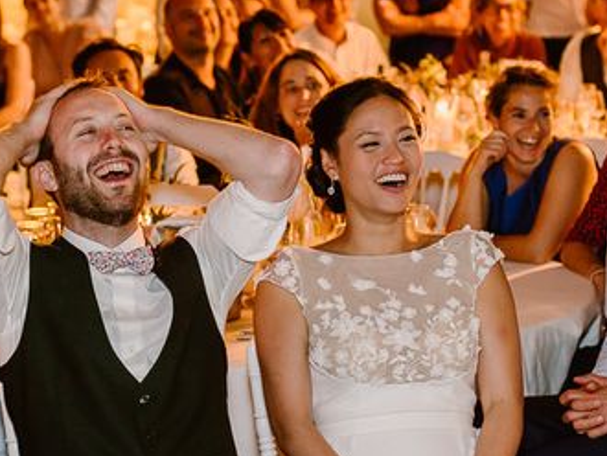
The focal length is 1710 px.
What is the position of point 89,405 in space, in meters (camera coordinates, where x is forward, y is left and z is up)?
(2.81, 0.35, -0.29)

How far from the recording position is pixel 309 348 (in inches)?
124

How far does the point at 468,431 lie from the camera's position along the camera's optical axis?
10.3 feet

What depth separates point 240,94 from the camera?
680cm

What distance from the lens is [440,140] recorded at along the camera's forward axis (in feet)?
20.5

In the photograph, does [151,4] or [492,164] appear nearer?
[492,164]

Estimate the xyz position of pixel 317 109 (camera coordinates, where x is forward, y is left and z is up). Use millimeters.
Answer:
(3366, -27, 233)

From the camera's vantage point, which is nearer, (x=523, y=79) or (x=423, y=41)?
(x=523, y=79)

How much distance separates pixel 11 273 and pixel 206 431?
420 millimetres

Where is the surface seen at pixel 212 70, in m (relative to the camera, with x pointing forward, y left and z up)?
(6.61, 0.35, 0.61)

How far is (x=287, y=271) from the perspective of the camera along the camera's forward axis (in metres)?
3.15

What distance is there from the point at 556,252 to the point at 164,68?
2301 mm

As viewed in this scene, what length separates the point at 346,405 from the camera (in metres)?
3.11

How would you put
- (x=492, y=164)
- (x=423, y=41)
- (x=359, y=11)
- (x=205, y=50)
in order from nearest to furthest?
(x=492, y=164) → (x=205, y=50) → (x=423, y=41) → (x=359, y=11)

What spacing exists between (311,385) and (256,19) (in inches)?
159

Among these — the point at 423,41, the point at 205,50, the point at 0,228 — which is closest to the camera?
the point at 0,228

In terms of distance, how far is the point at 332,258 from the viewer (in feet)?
10.5

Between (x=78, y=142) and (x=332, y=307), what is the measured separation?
0.57m

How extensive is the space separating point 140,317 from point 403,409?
53 centimetres

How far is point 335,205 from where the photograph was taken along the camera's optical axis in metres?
3.38

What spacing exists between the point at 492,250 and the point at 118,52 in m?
2.63

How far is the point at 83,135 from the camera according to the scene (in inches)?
114

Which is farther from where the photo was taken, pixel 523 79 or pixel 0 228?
pixel 523 79
